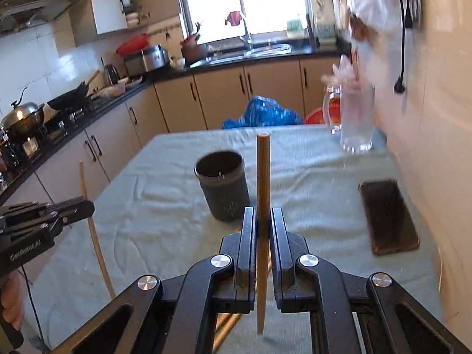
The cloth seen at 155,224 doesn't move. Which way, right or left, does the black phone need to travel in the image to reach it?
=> left
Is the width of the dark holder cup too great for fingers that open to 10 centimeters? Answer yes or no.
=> no
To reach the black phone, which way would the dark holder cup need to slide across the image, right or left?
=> right
